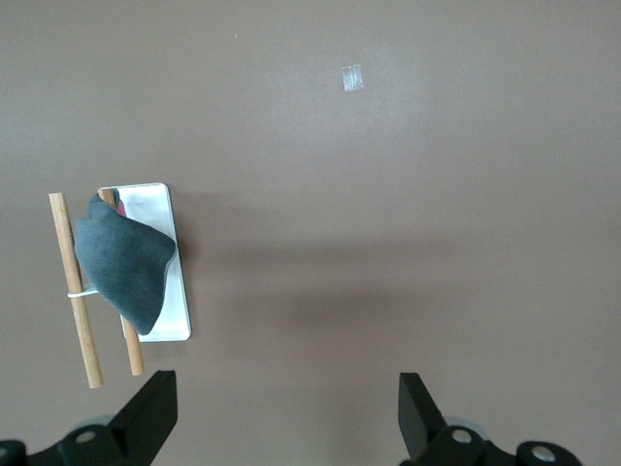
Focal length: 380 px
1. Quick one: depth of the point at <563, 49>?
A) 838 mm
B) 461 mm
B)
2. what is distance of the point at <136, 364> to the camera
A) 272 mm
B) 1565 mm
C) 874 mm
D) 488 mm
D)
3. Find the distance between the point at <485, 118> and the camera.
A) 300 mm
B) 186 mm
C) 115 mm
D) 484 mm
D)
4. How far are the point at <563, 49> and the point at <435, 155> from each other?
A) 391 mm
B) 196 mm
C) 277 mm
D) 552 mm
B)
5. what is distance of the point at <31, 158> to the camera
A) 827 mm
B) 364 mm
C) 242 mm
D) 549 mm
D)
